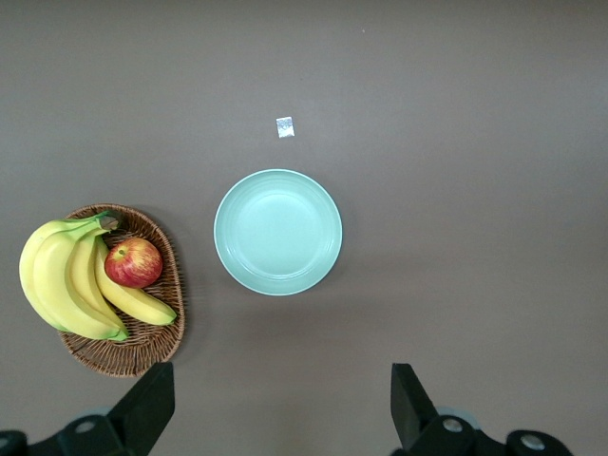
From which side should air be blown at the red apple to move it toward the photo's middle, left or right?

left

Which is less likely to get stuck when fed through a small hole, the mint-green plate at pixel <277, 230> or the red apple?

the red apple

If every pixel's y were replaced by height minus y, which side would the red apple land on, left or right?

left

